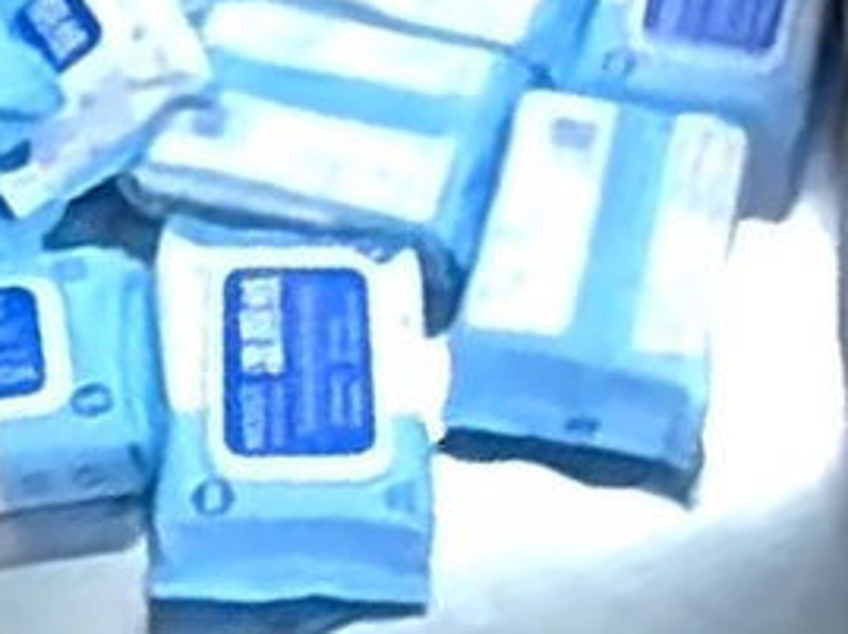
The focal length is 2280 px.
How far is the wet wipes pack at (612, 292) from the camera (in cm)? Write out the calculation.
Edge pixels: (620, 101), (564, 464)
Actual size ≈ 15.0 cm
Size in the image = √((620 − 564)² + (464 − 101)²) = 367 px
Depth = focal length × actual size ÷ size in the image = 2280 × 15.0 ÷ 367 = 93.2 cm
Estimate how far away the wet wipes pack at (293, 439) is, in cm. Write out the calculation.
Edge pixels: (293, 235), (293, 605)
Actual size ≈ 14.4 cm
Size in the image = 605 − 235 = 370 px
Depth = focal length × actual size ÷ size in the image = 2280 × 14.4 ÷ 370 = 88.7 cm
